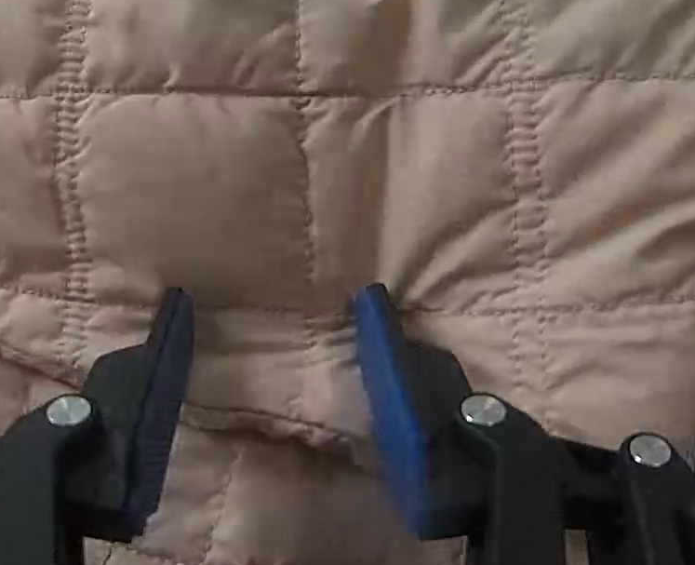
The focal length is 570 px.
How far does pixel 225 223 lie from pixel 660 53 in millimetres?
102

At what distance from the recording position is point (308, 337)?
0.392ft

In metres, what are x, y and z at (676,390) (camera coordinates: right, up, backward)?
(0.070, -0.026, -0.106)

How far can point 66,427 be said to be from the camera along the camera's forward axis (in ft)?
0.24

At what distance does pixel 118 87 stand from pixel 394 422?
0.312 feet

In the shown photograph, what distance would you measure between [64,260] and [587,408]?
120 millimetres

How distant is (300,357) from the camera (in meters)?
0.12

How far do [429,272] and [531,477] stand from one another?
0.187ft

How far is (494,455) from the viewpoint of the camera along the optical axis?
7.5 centimetres

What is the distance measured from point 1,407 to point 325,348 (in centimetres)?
8.2

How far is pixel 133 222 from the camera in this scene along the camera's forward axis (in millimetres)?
119

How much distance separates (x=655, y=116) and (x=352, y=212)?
70 mm

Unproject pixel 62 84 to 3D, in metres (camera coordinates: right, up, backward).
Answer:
(-0.069, 0.047, -0.121)

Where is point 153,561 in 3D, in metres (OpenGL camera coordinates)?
(-0.040, -0.063, -0.110)

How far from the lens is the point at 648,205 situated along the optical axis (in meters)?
0.11

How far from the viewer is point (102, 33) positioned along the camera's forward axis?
4.75 inches

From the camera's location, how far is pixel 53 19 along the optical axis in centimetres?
12.2

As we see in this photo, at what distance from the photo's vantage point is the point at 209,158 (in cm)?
11.7
